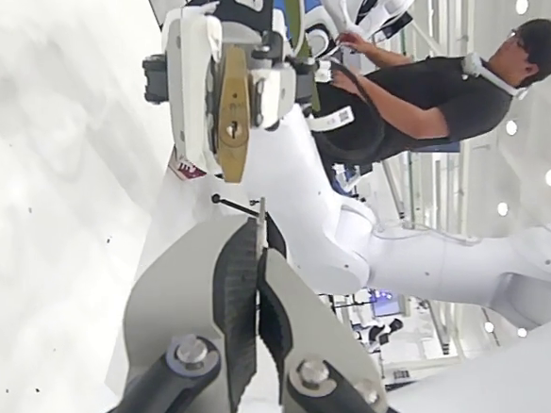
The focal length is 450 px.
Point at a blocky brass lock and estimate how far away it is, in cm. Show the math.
Pixel: (234, 114)
Edge pixels: (232, 46), (232, 182)
Size in pixels = 182 - 46 = 136 px
Actual size ~ 5.3 cm
Distance from the camera = focal length * actual size / size in pixels = 450 * 5.3 / 136 = 17.5 cm
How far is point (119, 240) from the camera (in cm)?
43.1
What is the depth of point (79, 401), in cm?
33.3
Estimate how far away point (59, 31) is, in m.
0.388
